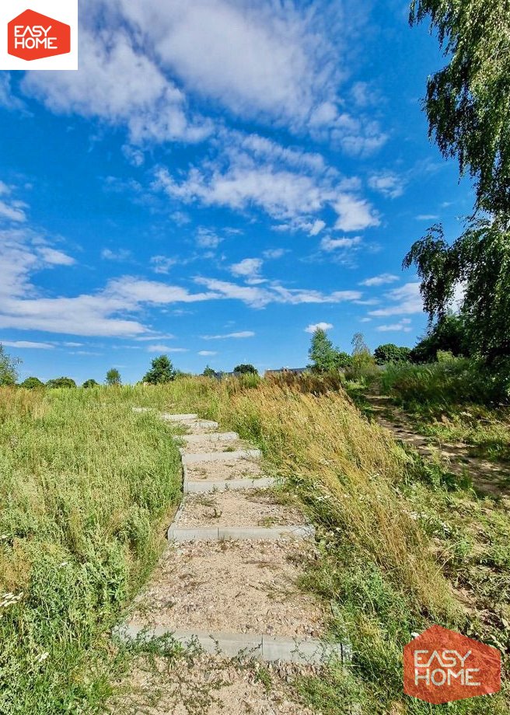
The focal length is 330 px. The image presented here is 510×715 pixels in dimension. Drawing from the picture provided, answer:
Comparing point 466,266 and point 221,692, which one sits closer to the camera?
point 221,692

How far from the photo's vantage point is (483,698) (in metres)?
1.73

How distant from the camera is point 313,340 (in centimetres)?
2125

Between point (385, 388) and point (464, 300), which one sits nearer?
point (464, 300)

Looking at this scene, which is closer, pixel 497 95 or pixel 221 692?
pixel 221 692

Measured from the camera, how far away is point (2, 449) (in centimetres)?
527

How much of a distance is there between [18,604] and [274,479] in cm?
286

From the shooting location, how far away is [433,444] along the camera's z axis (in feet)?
18.7

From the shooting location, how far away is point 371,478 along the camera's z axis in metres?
3.76

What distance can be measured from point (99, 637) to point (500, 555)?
126 inches

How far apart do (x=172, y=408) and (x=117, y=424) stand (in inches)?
134

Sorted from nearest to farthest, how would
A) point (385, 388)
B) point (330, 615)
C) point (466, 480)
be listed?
point (330, 615), point (466, 480), point (385, 388)

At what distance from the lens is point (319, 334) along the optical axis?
2103cm

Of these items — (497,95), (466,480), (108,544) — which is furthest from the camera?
(497,95)

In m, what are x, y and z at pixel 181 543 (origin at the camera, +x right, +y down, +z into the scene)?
(-0.69, 1.76, 3.07)

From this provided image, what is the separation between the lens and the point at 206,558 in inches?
112

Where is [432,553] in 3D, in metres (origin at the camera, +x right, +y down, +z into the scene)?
(1.54, 1.71, 2.83)

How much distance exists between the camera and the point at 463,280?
6.78 metres

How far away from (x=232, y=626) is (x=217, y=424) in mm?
5324

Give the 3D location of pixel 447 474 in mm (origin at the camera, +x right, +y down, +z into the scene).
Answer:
(2606, 1585, 4406)

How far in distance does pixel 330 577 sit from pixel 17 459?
4807mm

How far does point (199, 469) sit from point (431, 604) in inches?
129

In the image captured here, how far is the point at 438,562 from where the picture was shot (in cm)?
279
